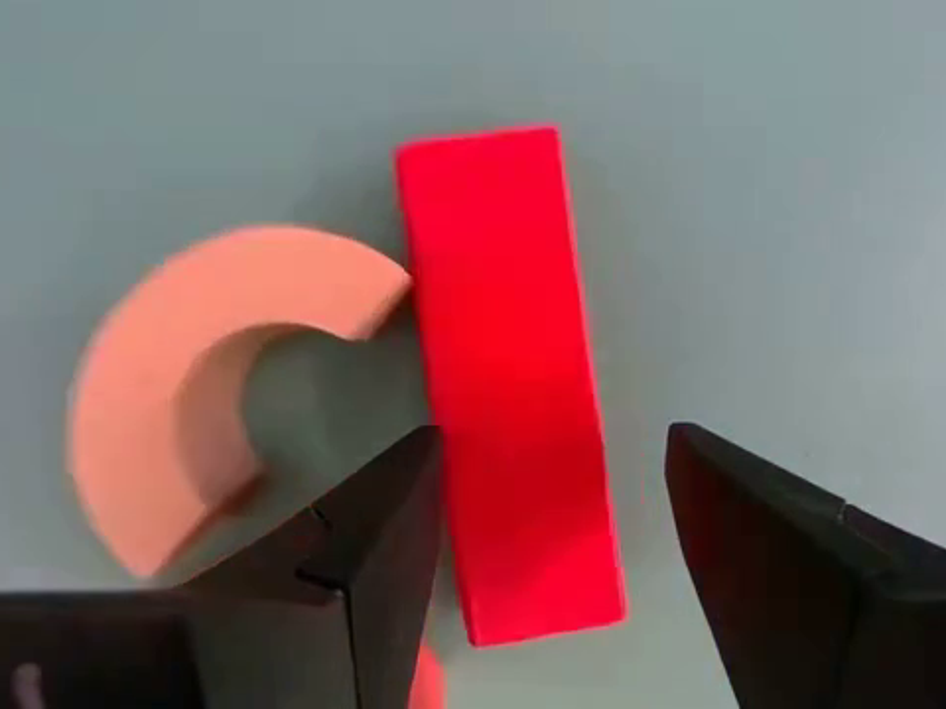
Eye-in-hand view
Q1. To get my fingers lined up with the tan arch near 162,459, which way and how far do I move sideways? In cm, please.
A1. About 6 cm left, I think.

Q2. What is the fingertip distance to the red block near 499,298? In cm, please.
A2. 3 cm from the fingertips.

